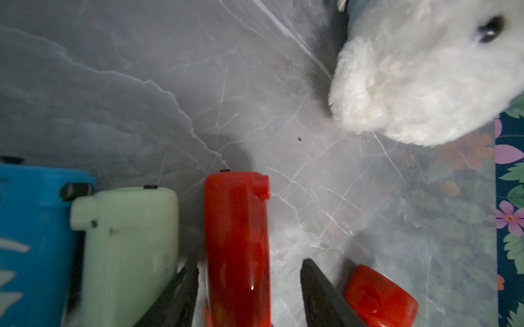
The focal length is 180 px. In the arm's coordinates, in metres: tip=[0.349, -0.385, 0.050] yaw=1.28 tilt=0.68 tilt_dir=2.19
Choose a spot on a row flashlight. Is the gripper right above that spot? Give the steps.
Row flashlight: pixel (237, 226)
Going straight down, the gripper lands at: (253, 267)
Gap right in the picture ≈ -0.012 m
Gap up in the picture ≈ 0.022 m
Picture right, in the arm's axes = (cos(yaw), sin(yaw)) = (cos(1.28), sin(1.28)) = (0.287, 0.958)
Picture up, in the arm's axes = (-sin(yaw), cos(yaw)) = (-0.958, 0.287)
Move = gap right * picture right + gap up * picture up = -0.012 * (0.287, 0.958) + 0.022 * (-0.958, 0.287) = (-0.025, -0.005) m
New position = tip + move = (0.349, -0.385) + (-0.025, -0.005) = (0.324, -0.390) m
Distance to move = sqrt((-0.025)^2 + (-0.005)^2) = 0.025 m
Lined up (within 0.02 m)? 0.025 >= 0.02, so no
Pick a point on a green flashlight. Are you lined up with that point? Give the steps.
Green flashlight: pixel (127, 240)
Going straight down, the gripper lands at: (253, 267)
Gap right in the picture ≈ -0.055 m
Gap up in the picture ≈ 0.022 m
Picture right, in the arm's axes = (cos(yaw), sin(yaw)) = (cos(1.28), sin(1.28)) = (0.287, 0.958)
Picture up, in the arm's axes = (-sin(yaw), cos(yaw)) = (-0.958, 0.287)
Move = gap right * picture right + gap up * picture up = -0.055 * (0.287, 0.958) + 0.022 * (-0.958, 0.287) = (-0.037, -0.046) m
New position = tip + move = (0.349, -0.385) + (-0.037, -0.046) = (0.312, -0.431) m
Distance to move = sqrt((-0.037)^2 + (-0.046)^2) = 0.059 m
Lined up (within 0.02 m)? 0.059 >= 0.02, so no
